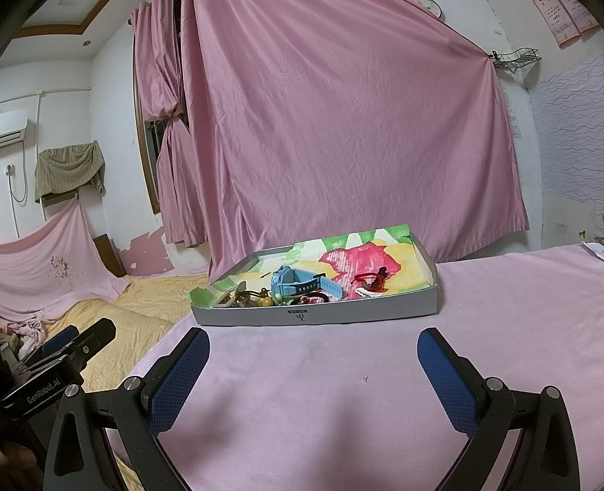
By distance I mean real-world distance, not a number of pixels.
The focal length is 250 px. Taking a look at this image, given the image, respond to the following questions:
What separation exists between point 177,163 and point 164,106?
42.6 centimetres

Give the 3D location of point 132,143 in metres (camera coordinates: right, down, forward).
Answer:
(-1.413, -0.869, 1.602)

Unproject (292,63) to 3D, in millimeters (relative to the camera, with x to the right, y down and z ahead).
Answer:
(-58, -905, 997)

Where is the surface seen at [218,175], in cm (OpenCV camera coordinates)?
(-42.2, -35.5, 117.6)

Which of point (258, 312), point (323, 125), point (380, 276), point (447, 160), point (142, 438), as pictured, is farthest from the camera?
point (323, 125)

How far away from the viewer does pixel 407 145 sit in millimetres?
949

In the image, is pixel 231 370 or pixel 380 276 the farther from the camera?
pixel 380 276

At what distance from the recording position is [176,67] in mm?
1227

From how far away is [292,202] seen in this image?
1.117m

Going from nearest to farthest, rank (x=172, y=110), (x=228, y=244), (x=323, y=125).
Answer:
1. (x=323, y=125)
2. (x=228, y=244)
3. (x=172, y=110)

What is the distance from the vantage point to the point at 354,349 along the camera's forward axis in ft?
0.769

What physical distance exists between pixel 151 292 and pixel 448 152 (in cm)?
203.0

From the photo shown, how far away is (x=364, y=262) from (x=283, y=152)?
32.70 inches

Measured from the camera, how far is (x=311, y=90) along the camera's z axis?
3.302 feet

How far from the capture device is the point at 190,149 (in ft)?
4.704

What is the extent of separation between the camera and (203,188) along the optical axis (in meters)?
1.161

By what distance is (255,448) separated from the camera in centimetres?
14.3

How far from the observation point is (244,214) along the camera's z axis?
112.6 cm

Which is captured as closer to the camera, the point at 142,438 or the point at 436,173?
the point at 142,438

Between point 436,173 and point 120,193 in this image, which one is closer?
point 436,173

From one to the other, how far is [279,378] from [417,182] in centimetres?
100.4

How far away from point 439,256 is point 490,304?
0.845 meters

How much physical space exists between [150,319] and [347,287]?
3.640 ft
